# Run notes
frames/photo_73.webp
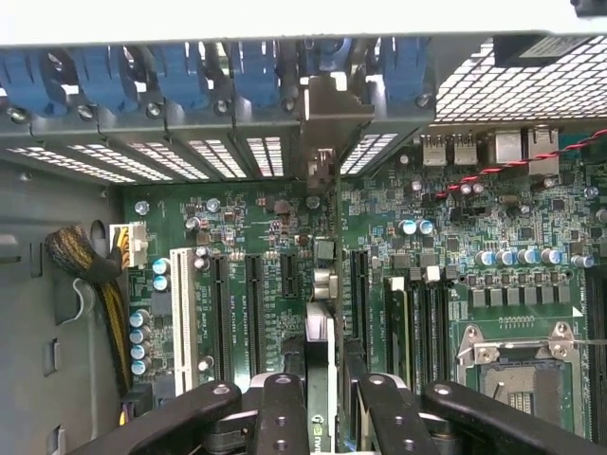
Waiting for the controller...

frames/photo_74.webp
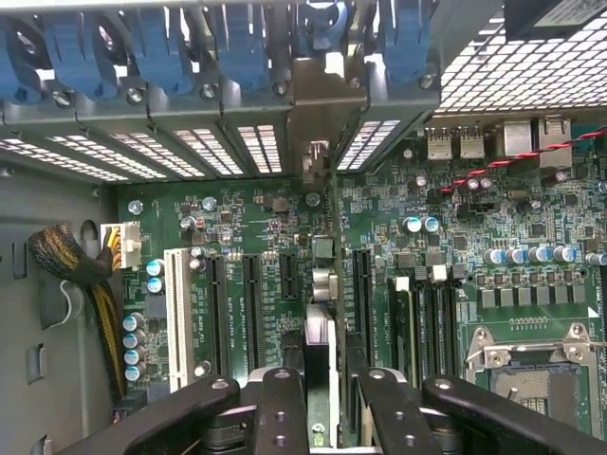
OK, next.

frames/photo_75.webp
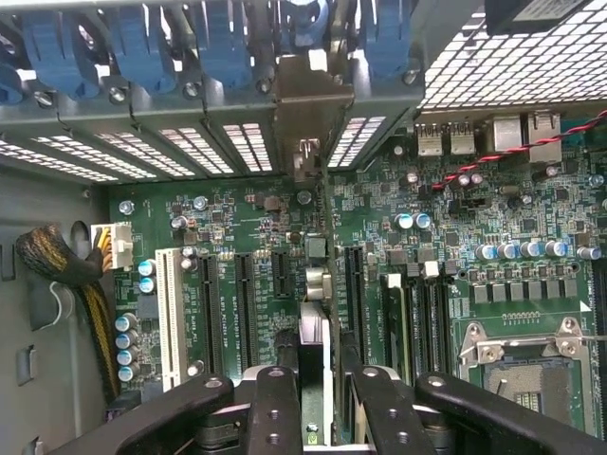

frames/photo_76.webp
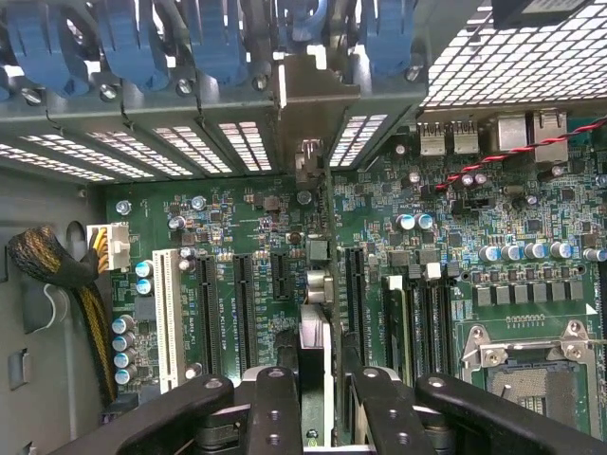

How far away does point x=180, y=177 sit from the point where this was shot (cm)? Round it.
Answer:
Approximately 20cm
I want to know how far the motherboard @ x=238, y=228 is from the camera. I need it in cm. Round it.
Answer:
Approximately 21cm
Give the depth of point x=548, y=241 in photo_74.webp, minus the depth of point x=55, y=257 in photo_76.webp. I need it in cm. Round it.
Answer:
7cm
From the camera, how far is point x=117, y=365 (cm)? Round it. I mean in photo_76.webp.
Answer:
Approximately 20cm
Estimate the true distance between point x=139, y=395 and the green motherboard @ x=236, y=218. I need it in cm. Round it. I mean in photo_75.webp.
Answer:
Approximately 11cm
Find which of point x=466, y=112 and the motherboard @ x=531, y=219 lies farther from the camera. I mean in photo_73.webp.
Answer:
The motherboard @ x=531, y=219
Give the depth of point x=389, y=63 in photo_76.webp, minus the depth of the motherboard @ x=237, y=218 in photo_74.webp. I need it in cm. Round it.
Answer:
-12cm
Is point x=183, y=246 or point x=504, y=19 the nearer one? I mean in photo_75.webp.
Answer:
Point x=504, y=19
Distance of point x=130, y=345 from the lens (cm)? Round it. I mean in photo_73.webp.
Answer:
Approximately 21cm
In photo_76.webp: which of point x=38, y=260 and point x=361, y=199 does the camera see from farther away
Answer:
Point x=361, y=199
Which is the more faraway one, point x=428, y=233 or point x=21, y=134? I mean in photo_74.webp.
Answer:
Point x=428, y=233
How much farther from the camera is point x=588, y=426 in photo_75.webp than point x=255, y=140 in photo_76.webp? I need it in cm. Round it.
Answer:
8cm
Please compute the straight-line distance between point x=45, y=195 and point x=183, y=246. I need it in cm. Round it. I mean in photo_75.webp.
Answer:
Approximately 7cm
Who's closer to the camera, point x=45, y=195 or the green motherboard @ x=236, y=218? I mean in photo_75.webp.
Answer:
Point x=45, y=195
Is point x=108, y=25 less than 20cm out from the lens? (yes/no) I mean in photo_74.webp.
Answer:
Yes
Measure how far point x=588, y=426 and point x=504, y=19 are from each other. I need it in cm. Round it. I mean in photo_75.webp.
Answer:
Approximately 24cm
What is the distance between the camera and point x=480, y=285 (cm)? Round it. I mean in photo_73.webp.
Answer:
Approximately 23cm
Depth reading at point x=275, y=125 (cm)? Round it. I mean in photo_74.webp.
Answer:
Approximately 12cm
